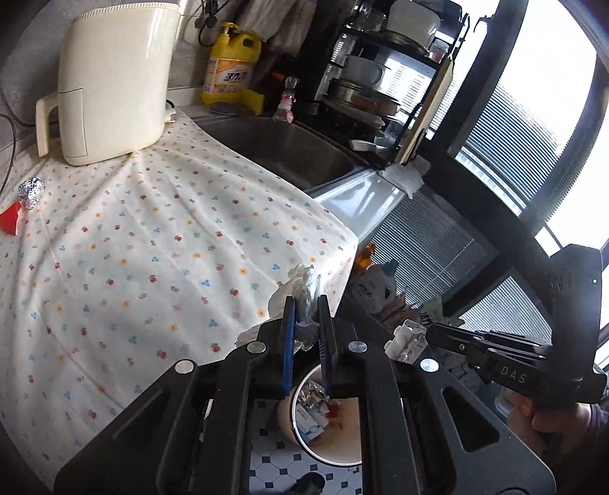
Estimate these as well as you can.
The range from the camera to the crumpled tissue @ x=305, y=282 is 12 centimeters.
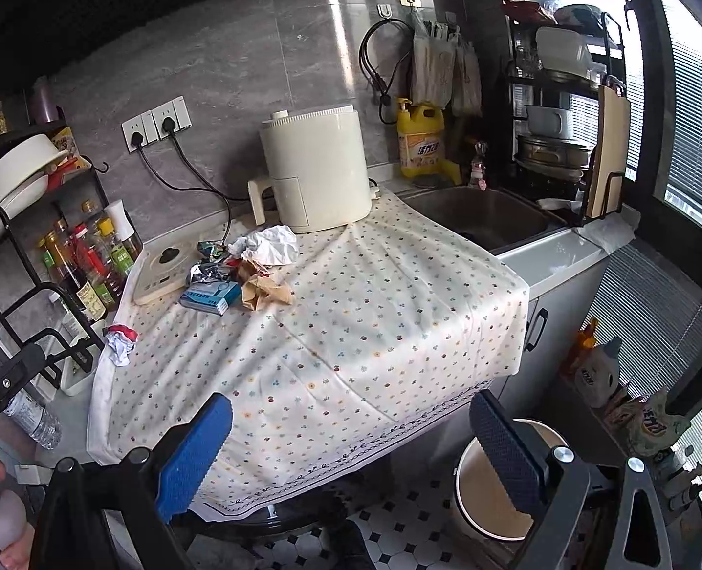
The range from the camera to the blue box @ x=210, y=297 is 47 centimeters.
